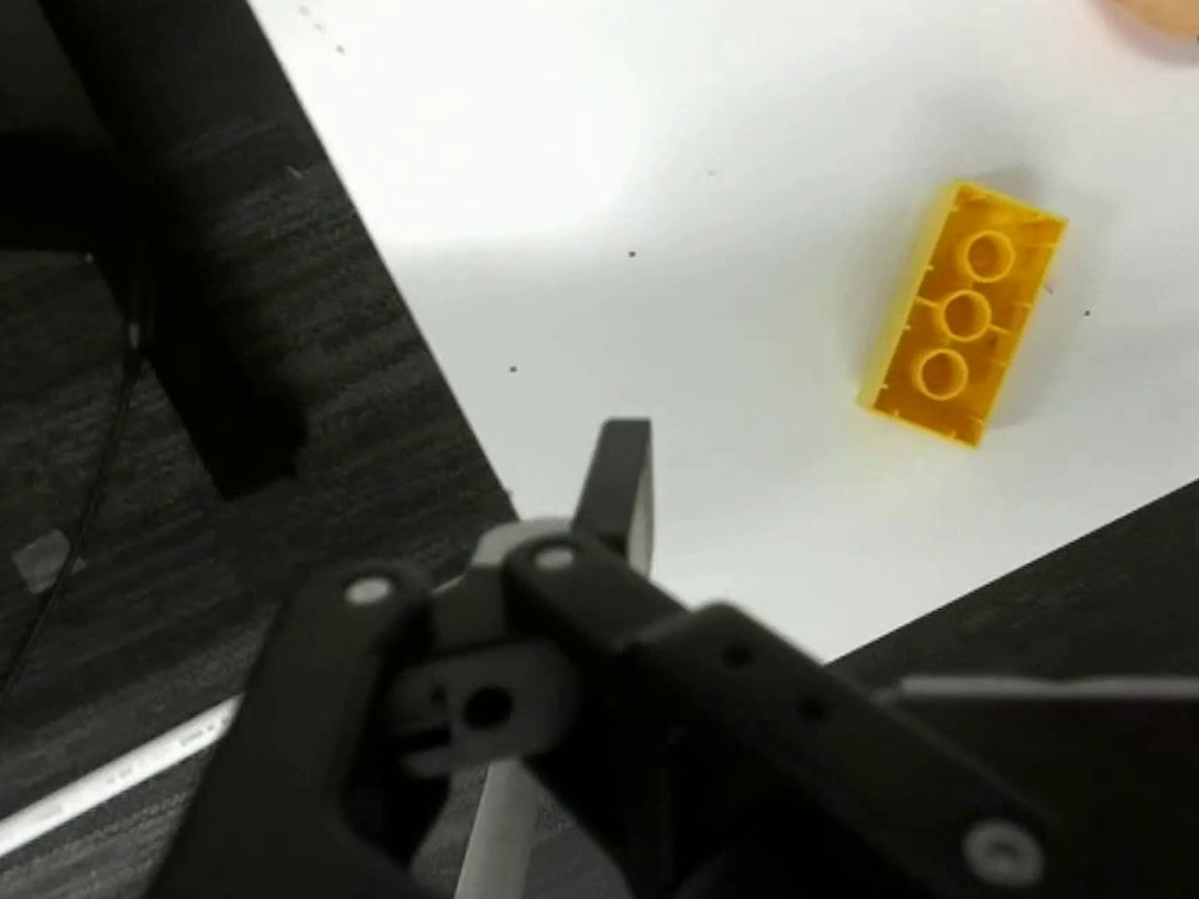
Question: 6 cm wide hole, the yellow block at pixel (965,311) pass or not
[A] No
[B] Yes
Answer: B

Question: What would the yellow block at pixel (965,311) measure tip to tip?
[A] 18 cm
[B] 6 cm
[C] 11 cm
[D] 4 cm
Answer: B

